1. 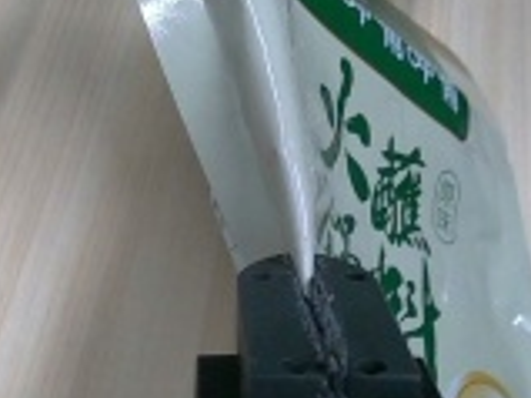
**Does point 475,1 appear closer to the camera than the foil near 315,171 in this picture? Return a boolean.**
false

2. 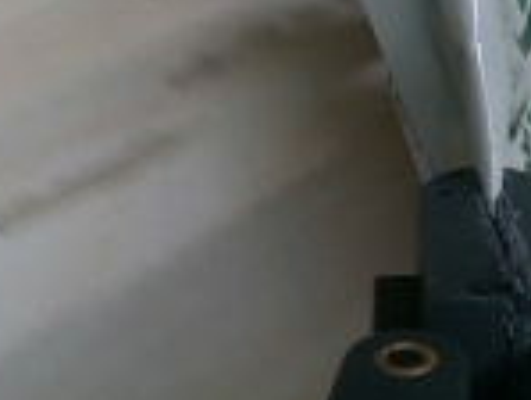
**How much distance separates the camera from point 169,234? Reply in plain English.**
Roughly 6 inches from the viewpoint.

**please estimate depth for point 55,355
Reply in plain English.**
Somewhere near 6 inches.

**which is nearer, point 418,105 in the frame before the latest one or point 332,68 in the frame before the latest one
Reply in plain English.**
Point 332,68 in the frame before the latest one, by the look of it.

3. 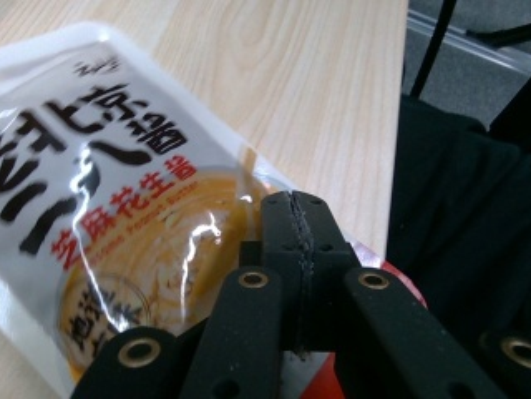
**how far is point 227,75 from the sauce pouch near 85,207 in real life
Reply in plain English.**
They're about 3 inches apart.

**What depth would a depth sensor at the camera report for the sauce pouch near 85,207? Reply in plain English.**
Approximately 4 inches.

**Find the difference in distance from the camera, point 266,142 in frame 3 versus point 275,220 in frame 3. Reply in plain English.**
Point 266,142 in frame 3 sits 2 inches further back.

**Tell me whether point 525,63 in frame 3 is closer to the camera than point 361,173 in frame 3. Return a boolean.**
false

